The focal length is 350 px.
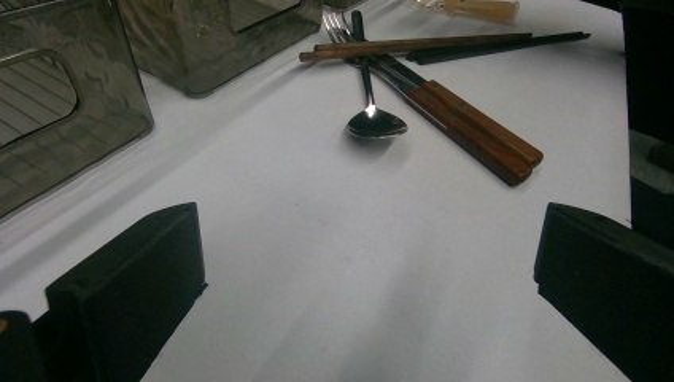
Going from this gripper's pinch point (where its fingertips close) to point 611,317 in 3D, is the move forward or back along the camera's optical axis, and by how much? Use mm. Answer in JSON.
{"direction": "back", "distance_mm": 43}

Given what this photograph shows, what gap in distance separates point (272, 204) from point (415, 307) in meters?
0.083

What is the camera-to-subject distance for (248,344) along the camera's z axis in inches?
5.05

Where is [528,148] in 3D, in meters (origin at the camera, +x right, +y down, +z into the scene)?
(0.118, -0.025, 0.209)

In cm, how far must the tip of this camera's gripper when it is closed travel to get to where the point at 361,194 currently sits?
7.2

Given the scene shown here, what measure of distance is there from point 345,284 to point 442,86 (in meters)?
0.169

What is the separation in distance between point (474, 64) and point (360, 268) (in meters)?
0.234

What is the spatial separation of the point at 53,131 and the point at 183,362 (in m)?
0.115

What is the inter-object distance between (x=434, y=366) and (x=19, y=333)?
0.127 m

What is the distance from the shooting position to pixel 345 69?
26.7 cm

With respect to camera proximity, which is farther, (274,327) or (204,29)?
(204,29)

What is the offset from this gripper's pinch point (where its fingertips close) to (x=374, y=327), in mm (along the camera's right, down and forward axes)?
(5, 48, 26)

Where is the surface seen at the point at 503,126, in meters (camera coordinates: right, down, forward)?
(0.109, -0.041, 0.222)

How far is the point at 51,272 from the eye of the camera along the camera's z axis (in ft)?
0.450

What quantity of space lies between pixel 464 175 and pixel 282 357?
5.58 inches

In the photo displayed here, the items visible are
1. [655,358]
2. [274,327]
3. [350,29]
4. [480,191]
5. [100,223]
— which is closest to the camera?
[655,358]

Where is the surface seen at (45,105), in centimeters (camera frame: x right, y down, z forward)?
(-12.2, -3.6, 14.4)

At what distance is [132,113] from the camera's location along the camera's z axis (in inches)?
7.17

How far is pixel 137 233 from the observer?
68mm

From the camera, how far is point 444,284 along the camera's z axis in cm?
15.5

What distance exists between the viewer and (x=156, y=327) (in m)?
0.067

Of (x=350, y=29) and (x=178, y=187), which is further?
(x=350, y=29)

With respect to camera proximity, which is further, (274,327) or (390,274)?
(390,274)

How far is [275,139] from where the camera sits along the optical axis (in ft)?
0.673

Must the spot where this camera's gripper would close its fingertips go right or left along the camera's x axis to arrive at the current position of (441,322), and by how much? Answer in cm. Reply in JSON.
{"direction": "right", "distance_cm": 3.3}

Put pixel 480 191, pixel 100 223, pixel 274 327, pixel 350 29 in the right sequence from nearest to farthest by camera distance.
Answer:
1. pixel 274 327
2. pixel 100 223
3. pixel 480 191
4. pixel 350 29

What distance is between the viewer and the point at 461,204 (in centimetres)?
18.8
